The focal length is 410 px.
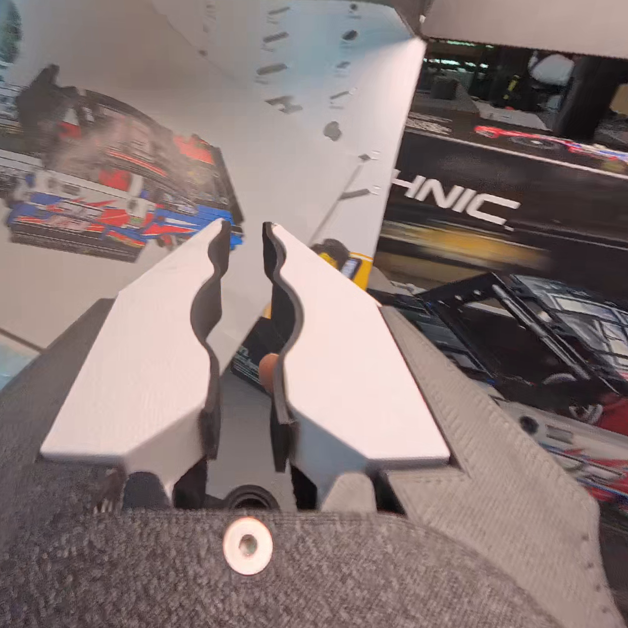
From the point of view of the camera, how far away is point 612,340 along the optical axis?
21.9cm

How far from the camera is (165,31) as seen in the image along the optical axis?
198mm

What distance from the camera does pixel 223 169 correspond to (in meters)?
0.220

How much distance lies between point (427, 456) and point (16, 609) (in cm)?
5.7

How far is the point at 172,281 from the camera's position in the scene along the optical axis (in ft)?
0.317

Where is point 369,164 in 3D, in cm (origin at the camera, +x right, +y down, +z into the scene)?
(2.8, -8.3, 22.0)

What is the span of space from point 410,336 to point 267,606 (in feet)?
0.186

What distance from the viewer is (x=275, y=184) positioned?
0.739ft

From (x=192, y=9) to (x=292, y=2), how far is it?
0.057m

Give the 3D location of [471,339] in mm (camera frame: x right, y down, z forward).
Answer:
(86, 11, 254)

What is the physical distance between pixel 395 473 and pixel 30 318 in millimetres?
164

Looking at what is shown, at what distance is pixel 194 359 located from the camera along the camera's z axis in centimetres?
7.9

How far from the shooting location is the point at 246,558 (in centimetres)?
5.7

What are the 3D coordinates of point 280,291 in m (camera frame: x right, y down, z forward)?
(-0.009, -0.007, 0.103)

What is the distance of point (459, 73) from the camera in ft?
6.517

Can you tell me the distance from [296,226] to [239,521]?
19.4cm

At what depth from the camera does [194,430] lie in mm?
70
